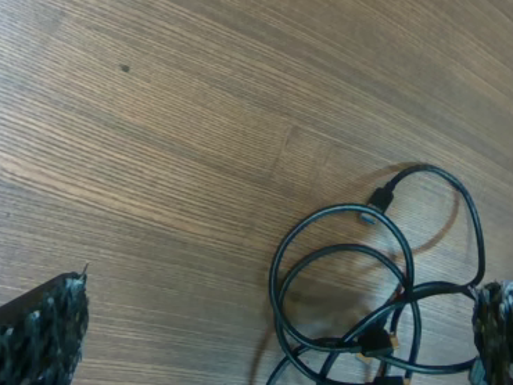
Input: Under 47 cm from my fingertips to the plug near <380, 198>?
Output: Yes
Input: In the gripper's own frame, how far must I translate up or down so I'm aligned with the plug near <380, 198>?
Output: Down: 13.0 cm
